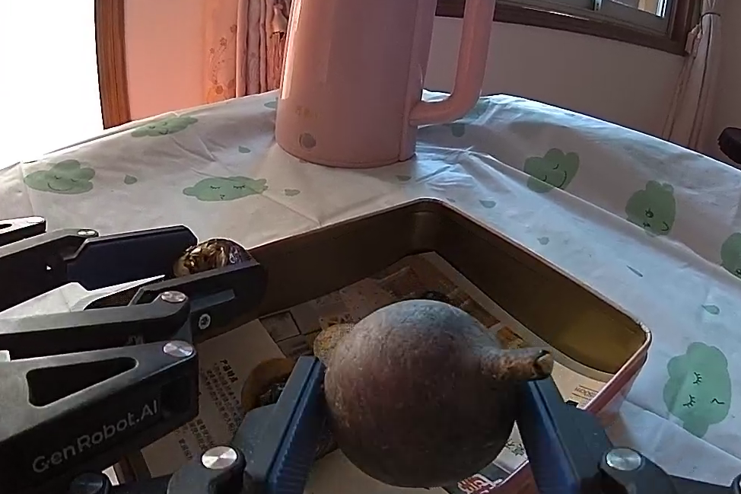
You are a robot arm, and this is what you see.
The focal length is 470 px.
What's the grasp width for the small brown fruit at 421,390? -> 4.5 cm.
